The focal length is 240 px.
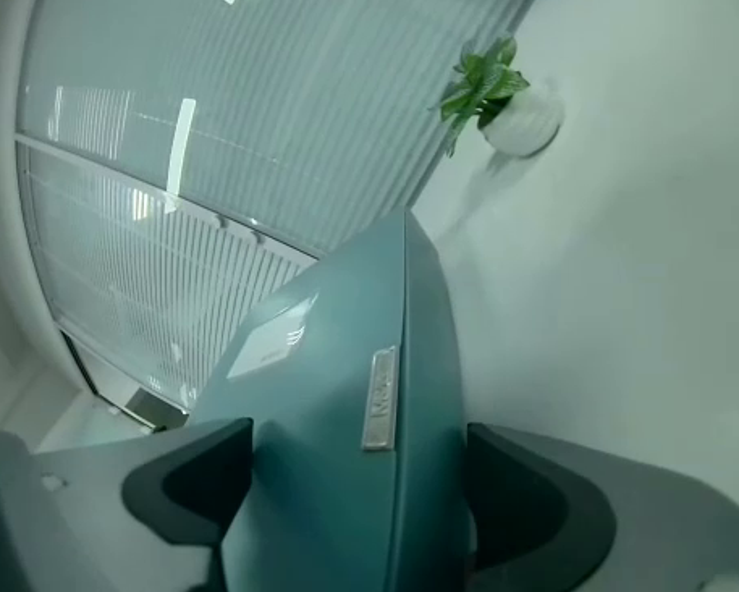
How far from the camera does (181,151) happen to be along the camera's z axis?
415 mm

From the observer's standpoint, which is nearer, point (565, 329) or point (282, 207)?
point (565, 329)

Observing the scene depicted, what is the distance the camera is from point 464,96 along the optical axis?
12.8cm

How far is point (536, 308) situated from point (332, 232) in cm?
46.3

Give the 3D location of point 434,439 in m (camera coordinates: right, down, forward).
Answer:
(0.021, 0.045, 0.069)

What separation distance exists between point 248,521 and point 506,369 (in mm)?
122

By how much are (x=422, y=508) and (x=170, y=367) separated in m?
1.186

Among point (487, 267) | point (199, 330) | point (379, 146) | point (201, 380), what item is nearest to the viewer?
point (487, 267)

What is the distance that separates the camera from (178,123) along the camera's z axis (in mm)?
382

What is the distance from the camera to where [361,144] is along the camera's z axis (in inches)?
16.53

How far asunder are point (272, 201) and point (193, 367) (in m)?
0.764

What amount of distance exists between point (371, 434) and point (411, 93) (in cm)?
50.9

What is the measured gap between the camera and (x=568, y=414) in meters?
0.066

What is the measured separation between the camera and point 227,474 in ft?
0.189

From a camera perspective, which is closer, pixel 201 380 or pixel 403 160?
pixel 403 160

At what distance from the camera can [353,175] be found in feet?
1.480

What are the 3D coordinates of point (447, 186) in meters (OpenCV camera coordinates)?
(0.104, -0.145, 0.305)

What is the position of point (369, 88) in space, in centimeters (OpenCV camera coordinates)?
(0.5, -37.2, 36.5)

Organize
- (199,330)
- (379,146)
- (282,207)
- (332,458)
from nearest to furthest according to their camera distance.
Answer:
(332,458) → (379,146) → (282,207) → (199,330)

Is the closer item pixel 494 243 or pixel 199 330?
pixel 494 243

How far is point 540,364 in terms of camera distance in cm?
8.7

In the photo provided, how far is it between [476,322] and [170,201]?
2.256 ft

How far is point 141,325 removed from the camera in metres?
0.715
